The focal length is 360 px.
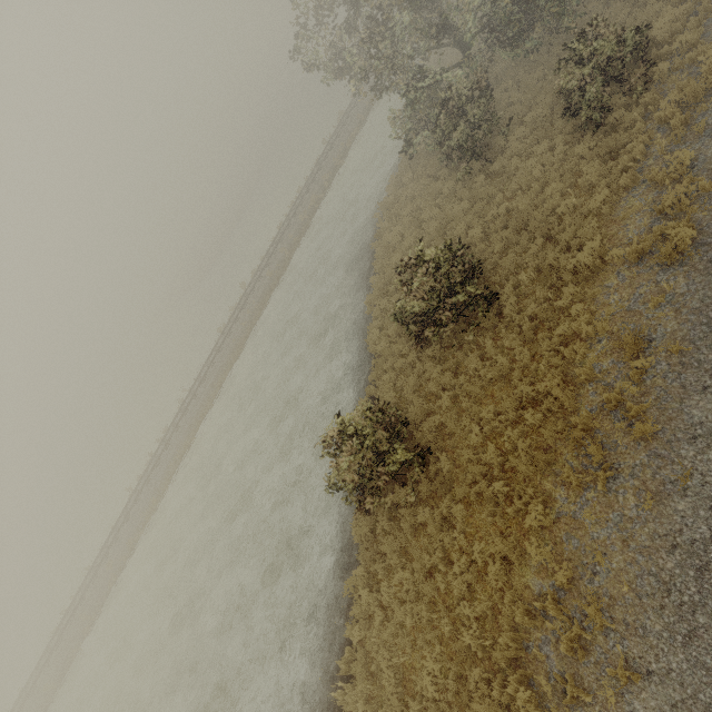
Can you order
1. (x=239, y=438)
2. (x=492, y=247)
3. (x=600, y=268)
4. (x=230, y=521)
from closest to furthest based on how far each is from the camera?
(x=600, y=268)
(x=492, y=247)
(x=230, y=521)
(x=239, y=438)

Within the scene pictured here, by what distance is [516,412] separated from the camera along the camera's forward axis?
374 inches

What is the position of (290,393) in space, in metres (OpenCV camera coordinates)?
(-3.56, 2.04, 19.48)

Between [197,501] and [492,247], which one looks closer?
[492,247]

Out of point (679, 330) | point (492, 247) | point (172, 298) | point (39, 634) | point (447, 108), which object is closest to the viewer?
point (679, 330)

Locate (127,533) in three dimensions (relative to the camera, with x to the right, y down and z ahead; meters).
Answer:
(-16.33, 12.67, 25.42)

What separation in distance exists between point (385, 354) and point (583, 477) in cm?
791

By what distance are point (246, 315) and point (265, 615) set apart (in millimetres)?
21998

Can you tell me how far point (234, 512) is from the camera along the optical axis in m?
18.0

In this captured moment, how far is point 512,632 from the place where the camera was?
688 centimetres

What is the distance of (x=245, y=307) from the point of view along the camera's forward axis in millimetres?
30484

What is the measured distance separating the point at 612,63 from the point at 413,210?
909 cm

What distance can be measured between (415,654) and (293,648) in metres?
5.00

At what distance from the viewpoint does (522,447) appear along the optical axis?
845cm

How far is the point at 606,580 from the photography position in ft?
21.5

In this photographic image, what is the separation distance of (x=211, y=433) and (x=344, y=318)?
13.6m

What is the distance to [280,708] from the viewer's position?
10.6 meters

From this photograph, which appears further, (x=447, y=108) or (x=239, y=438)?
(x=239, y=438)

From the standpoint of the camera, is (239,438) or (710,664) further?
(239,438)

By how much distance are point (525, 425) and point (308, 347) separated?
1354 centimetres

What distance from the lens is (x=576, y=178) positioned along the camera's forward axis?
38.7 feet

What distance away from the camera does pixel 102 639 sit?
22625mm

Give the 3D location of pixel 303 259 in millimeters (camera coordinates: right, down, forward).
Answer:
(-4193, -7636, 28250)
